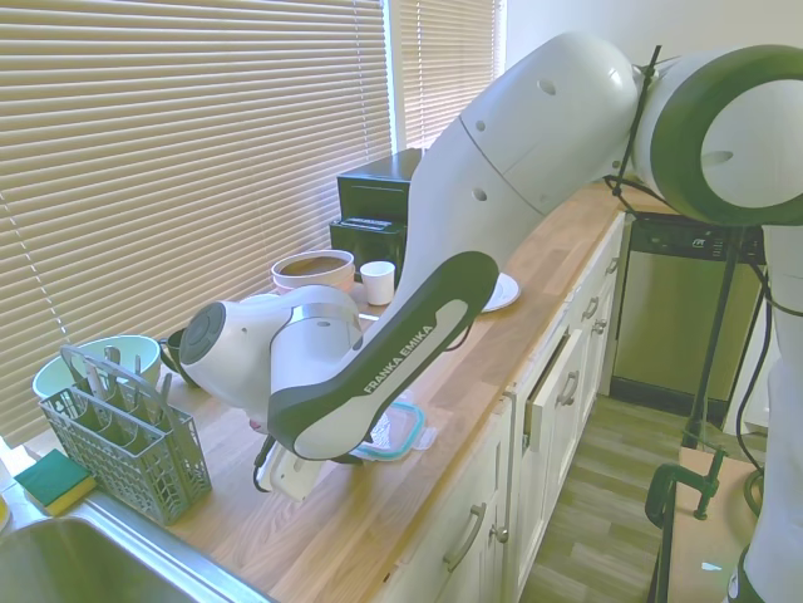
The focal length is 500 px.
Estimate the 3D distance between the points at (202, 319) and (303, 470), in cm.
23.5
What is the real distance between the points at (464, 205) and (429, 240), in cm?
3.7
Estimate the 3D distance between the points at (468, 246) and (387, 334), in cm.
9.3
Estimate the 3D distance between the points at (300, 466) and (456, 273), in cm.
36.4
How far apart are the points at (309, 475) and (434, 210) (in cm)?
40.1
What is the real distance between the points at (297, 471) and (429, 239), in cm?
37.0
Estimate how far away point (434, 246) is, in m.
0.374
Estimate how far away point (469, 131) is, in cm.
38.8
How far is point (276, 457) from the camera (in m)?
0.581
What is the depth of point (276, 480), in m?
0.575
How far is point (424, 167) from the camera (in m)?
0.395
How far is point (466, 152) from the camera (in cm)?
36.4
